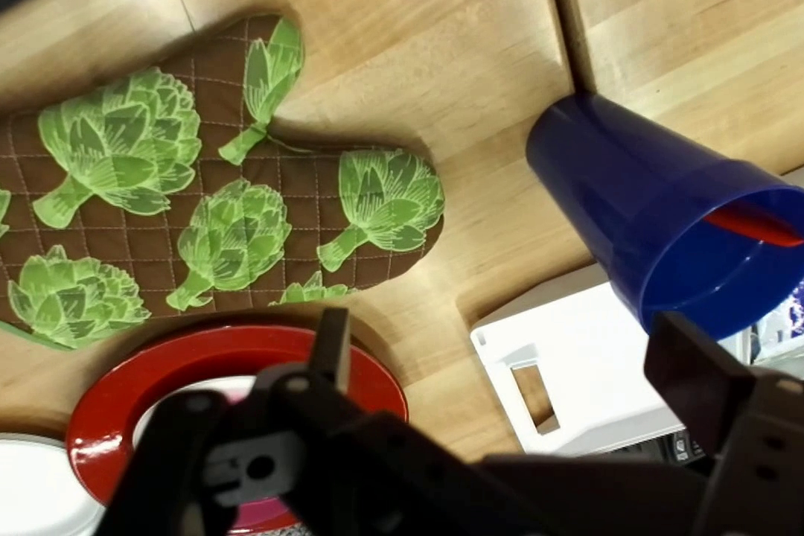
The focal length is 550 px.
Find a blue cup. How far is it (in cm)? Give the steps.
Position in the image: (656, 201)
Opposite edges: (625, 305), (697, 143)
Size in pixels = √((697 − 625)² + (305 − 143)²) = 177 px
Actual size ≈ 8.4 cm
Depth = focal length × actual size / size in pixels = 550 × 8.4 / 177 = 26.1 cm
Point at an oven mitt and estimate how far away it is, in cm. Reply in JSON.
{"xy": [220, 193], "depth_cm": 29.7}
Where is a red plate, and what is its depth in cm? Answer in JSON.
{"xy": [105, 417], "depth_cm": 38.7}
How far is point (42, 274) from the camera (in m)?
0.303
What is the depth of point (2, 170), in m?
0.268
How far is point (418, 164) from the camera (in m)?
0.319
